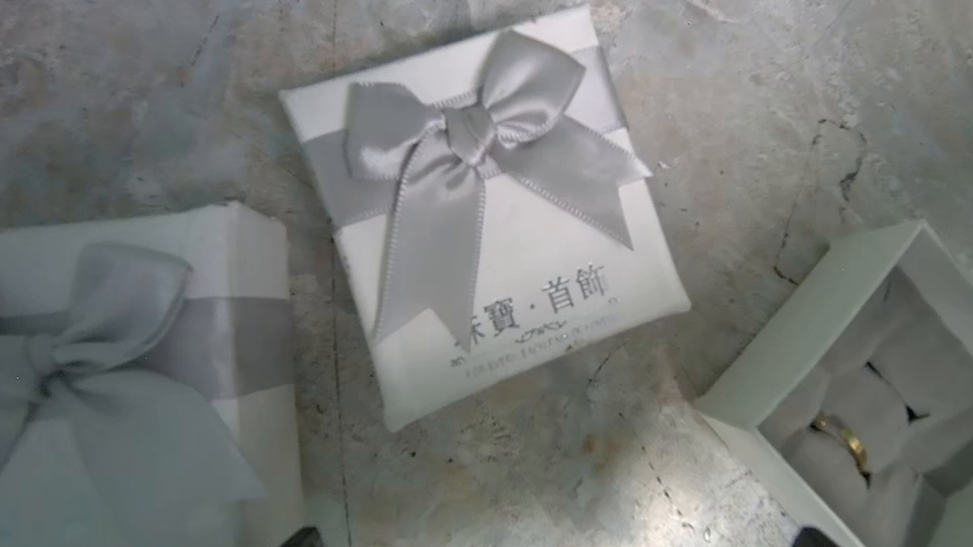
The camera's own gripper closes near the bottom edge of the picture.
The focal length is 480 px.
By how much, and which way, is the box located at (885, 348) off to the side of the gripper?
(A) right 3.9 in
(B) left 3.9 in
(A) right 3.9 in
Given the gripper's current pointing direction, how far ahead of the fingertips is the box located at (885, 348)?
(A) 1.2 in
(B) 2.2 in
(B) 2.2 in
